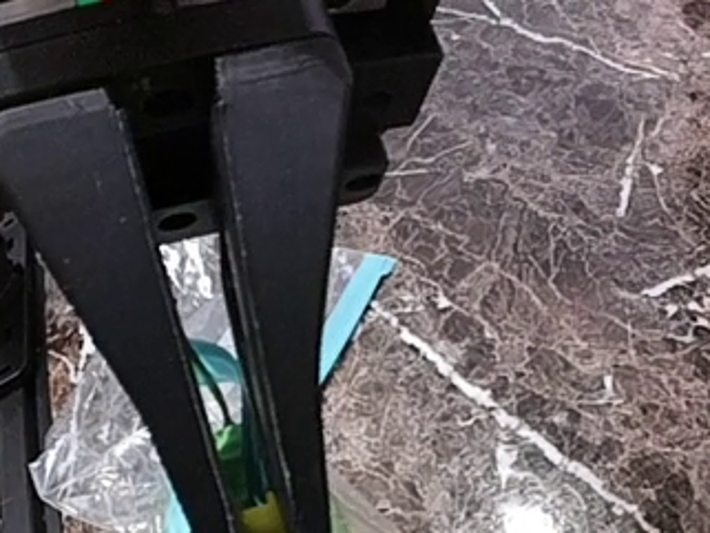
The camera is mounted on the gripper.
Which of these is closer to the viewer: the point at [136, 186] or the point at [556, 277]?

The point at [136, 186].

I need to know if the point at [100, 175] is closer than 20 cm to the camera.

Yep.

Looking at this photo, what's the depth of the point at [200, 87]? Answer in centimetres.

About 11.0 cm.

So how far away from us is the point at [306, 394] in this picture? Answer in centimetres.

About 10.5 cm.

Range to the point at [600, 520]? Answer in centimetres.

About 26.2 cm.

Between the point at [556, 277] and the point at [600, 520], how far is it? Answer in centimetres.

About 12.8 cm.

what is distance of the point at [695, 394] to the camera
Answer in centimetres.

About 28.5 cm.

